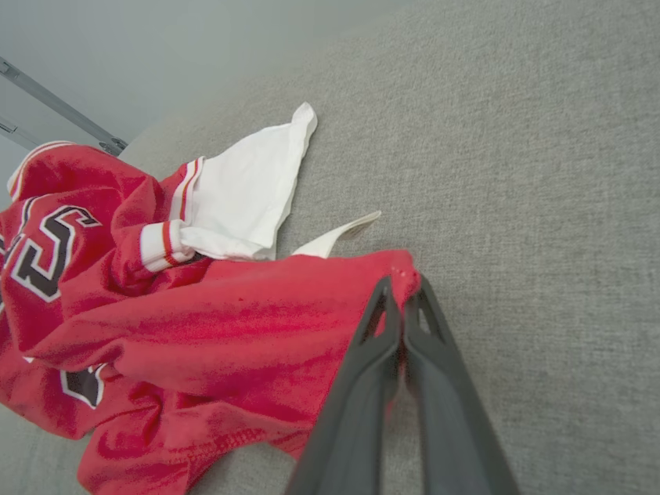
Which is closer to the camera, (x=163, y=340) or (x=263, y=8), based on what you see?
(x=163, y=340)

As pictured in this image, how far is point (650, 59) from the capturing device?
0.465 ft

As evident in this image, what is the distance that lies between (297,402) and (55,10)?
99.8cm

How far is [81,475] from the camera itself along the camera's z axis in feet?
0.664

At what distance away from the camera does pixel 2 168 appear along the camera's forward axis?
0.840m

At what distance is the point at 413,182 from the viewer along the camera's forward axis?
0.186m

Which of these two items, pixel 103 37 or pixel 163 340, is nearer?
pixel 163 340

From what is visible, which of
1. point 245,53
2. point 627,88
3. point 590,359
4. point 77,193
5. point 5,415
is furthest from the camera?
point 245,53

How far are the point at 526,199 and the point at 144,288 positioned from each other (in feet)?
0.668

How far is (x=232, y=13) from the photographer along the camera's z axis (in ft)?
2.328

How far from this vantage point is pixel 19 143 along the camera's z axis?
86.1 cm

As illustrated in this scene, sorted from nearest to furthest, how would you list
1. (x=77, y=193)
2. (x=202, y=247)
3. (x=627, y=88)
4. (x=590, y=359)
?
(x=590, y=359) < (x=627, y=88) < (x=202, y=247) < (x=77, y=193)

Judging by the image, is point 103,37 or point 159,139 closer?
point 159,139

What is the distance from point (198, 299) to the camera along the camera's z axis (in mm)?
165

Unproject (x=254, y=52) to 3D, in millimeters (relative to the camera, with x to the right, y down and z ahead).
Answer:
(-143, -374, 772)

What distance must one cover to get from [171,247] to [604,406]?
207 mm

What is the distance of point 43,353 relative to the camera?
0.668ft

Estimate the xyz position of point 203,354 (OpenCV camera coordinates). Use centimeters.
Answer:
(-4.9, 4.3, 16.1)

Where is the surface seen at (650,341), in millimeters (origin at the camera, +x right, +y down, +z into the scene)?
(95, 28, 100)

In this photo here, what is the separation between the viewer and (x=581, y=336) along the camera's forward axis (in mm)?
112

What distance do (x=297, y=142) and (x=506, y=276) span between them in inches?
6.54

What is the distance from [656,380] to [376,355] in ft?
0.286

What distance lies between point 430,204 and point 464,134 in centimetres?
4.1
